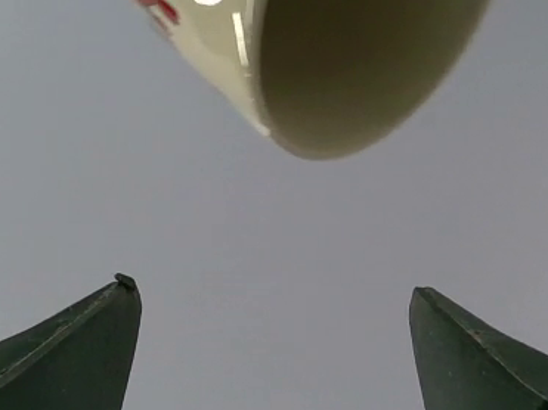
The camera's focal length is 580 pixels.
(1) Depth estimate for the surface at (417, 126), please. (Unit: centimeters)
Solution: 64.2 centimeters
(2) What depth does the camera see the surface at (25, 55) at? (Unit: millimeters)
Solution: 697 millimeters
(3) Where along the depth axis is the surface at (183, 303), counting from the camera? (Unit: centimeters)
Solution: 66.0 centimeters
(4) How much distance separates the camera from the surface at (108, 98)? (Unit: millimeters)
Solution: 683 millimeters
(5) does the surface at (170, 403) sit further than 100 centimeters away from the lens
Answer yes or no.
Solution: no
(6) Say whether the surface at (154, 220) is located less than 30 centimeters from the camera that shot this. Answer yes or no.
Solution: no
